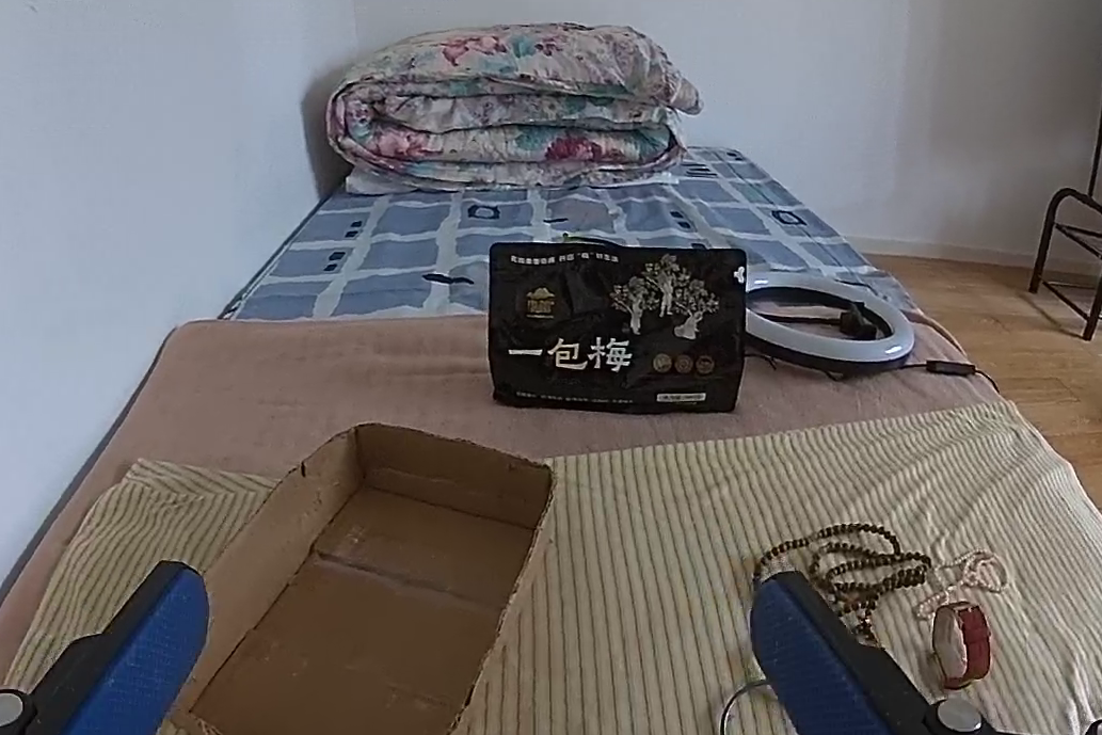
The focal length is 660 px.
- To place the black snack bag at x=591, y=325 at the cardboard box at x=366, y=595, would a person move it down or up in the picture?
A. down B. up
- A
- Direction check: does moving the cardboard box at x=366, y=595 to the black snack bag at x=591, y=325 mean going left or right in the image?
A. left B. right
- B
- Given a maximum jaw aperture of 7 centimetres, is the black snack bag at x=591, y=325 too wide to be grasped between the jaws?
A. No B. Yes
- B
